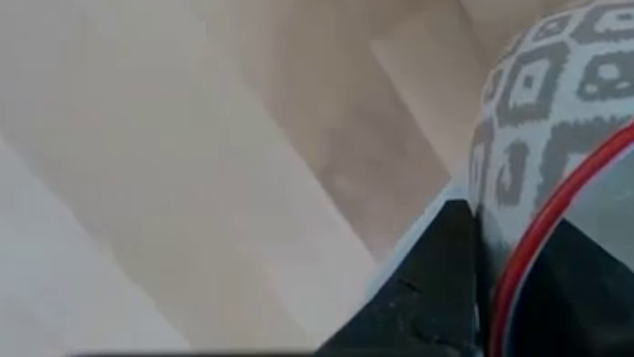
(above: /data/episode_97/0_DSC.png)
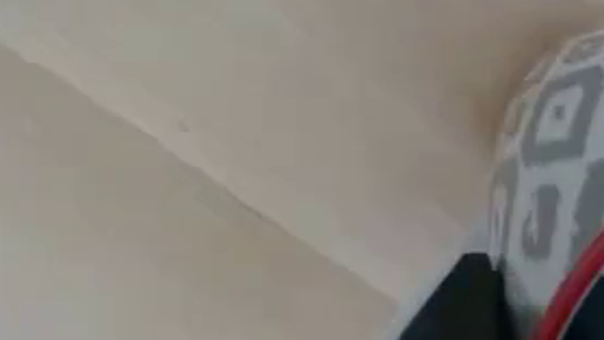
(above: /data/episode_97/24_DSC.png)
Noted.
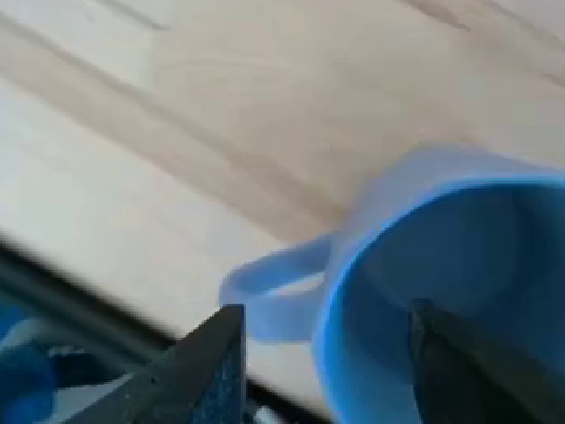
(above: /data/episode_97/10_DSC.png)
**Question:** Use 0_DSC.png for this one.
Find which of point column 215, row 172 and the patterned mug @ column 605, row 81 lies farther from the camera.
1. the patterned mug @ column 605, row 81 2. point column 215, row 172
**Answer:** 2. point column 215, row 172

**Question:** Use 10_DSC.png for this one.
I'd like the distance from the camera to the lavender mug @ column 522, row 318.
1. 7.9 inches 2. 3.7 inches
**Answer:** 1. 7.9 inches

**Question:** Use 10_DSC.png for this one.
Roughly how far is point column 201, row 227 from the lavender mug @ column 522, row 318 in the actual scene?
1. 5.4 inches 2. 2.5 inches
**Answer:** 1. 5.4 inches

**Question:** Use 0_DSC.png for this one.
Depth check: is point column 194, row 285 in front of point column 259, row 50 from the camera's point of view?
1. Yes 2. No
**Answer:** 2. No

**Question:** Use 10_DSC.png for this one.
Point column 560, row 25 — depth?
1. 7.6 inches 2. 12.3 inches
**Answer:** 1. 7.6 inches

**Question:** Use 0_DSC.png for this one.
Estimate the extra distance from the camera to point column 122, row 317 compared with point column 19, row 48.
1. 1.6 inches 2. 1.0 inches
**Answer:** 1. 1.6 inches

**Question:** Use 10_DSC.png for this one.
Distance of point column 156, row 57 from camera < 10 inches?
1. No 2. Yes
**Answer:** 2. Yes

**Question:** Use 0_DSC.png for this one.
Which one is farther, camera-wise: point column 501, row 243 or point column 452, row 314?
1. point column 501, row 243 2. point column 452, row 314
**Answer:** 1. point column 501, row 243

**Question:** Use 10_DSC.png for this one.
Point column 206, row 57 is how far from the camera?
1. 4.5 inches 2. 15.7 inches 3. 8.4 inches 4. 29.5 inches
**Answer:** 3. 8.4 inches

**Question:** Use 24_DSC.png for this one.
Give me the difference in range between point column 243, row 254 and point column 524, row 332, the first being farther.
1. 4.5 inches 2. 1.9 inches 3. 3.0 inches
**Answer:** 1. 4.5 inches

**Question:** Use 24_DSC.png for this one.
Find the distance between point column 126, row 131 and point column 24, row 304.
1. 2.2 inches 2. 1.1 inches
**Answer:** 1. 2.2 inches

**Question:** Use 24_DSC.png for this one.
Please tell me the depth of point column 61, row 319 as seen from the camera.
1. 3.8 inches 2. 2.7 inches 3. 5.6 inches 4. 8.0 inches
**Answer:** 4. 8.0 inches

